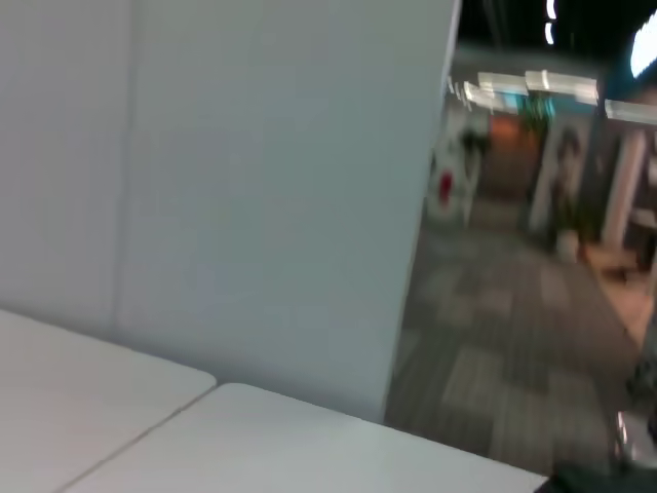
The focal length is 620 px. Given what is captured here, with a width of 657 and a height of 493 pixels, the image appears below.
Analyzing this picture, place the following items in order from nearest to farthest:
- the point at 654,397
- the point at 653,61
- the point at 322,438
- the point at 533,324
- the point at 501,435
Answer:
the point at 322,438
the point at 501,435
the point at 654,397
the point at 533,324
the point at 653,61

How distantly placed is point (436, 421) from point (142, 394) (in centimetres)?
179.8

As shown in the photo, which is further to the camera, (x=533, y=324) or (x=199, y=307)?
(x=533, y=324)

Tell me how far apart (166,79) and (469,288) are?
3793mm

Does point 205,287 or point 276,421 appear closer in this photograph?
point 276,421

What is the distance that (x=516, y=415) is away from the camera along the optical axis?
2.50 meters

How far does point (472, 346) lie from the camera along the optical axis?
321.2 centimetres

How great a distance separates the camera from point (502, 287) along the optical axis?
4516 mm

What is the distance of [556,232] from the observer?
17.785 feet

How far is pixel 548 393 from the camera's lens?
277.7 centimetres

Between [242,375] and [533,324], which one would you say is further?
[533,324]

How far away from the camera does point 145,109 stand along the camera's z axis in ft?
2.63

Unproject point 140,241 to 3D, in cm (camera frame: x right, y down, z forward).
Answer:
(-24.3, -1.1, 84.1)

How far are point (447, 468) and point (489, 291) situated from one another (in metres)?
3.84

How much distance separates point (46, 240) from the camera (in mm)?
887

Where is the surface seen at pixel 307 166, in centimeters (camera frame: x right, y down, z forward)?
(-1.7, -10.0, 74.9)

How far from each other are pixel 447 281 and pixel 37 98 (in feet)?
12.47

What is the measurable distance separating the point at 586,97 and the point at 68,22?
5.15 m

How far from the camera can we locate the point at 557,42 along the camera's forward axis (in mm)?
5209

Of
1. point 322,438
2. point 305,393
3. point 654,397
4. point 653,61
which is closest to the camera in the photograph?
point 322,438

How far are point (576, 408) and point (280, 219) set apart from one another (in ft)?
7.61

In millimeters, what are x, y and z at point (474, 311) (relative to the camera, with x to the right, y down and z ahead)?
(932, 377, 3810)

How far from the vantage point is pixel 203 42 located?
75.9 centimetres
